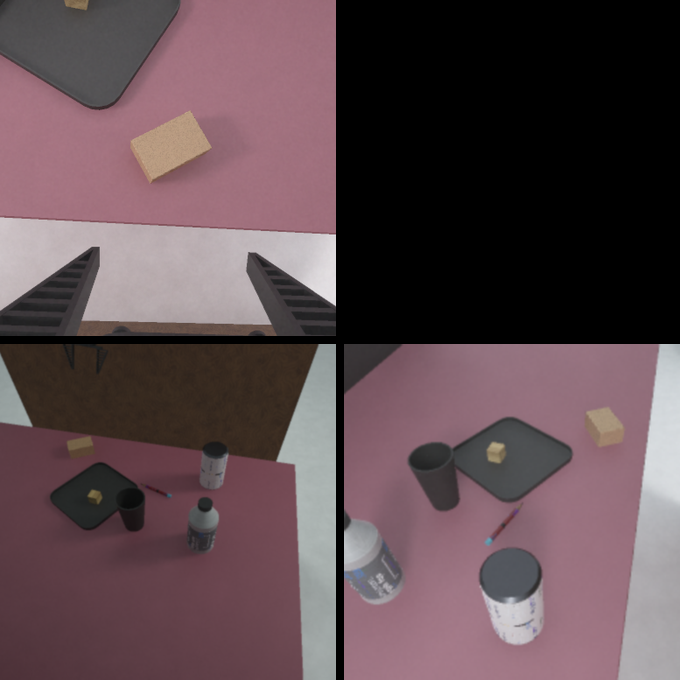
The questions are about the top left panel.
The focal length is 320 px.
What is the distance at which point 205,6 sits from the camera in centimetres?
41.2

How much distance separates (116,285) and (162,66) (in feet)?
2.681

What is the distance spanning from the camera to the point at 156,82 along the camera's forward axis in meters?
0.386

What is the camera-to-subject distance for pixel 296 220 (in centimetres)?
38.0

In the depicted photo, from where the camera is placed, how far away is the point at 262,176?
0.383 metres

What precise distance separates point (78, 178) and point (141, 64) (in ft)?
0.509

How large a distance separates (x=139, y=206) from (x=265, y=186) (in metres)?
0.152

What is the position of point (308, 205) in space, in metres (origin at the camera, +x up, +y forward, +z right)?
(-0.045, 0.385, 0.169)

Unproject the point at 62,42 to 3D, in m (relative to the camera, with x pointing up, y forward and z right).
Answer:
(0.151, 0.376, -0.126)

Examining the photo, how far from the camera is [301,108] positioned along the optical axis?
40.5cm

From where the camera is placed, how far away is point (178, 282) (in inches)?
40.95

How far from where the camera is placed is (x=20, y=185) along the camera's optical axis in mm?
345

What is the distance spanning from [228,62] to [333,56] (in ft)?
0.473

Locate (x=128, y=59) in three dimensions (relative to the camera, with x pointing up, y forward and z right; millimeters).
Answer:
(131, 383, -48)

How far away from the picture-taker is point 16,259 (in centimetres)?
98.6

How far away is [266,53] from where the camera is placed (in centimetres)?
41.2

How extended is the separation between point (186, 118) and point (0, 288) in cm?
92.7
